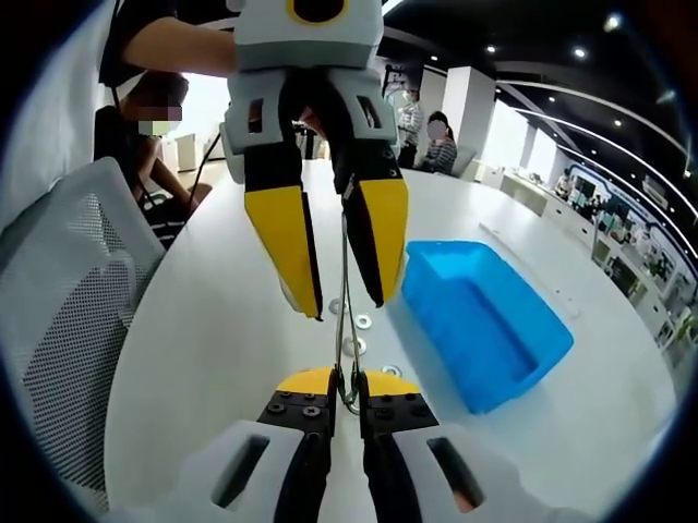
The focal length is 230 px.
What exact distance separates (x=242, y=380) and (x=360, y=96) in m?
0.186

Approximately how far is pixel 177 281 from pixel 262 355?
13.3 centimetres

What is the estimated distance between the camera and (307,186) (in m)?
0.469

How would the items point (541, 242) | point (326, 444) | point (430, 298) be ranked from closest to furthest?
point (326, 444), point (430, 298), point (541, 242)

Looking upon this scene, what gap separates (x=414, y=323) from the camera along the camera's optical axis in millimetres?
202

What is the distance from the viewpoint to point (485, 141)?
3357mm

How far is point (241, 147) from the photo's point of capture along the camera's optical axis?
7.3 centimetres

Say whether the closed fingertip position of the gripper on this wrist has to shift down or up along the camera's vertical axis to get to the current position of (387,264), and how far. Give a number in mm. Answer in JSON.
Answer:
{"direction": "up", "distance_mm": 63}

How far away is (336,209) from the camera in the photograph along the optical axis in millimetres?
383

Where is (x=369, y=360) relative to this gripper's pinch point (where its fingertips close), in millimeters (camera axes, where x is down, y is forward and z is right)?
(10, 40, 10)

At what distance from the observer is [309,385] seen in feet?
0.286

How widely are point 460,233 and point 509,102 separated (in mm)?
5597

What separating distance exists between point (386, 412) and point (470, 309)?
193mm

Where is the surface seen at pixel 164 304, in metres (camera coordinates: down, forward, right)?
(0.036, 0.166, -0.179)

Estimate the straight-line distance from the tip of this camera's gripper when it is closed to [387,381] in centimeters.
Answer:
3.9

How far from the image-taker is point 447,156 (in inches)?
72.22

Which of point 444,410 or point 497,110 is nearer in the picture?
point 444,410

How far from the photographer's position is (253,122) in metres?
0.078

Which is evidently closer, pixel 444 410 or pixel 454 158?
pixel 444 410

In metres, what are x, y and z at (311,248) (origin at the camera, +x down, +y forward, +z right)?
(-0.006, 0.076, -0.013)

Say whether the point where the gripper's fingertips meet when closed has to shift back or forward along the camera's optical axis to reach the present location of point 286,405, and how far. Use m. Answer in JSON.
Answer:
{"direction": "back", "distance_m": 0.055}

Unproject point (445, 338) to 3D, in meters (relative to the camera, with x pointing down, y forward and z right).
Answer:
(0.057, 0.167, 0.076)

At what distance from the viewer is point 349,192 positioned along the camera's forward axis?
9.3cm

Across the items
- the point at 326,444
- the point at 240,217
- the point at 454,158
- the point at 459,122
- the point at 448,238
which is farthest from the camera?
the point at 459,122

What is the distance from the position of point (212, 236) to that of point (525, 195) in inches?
137.61

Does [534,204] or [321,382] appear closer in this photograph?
[321,382]

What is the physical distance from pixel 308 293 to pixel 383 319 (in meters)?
0.139
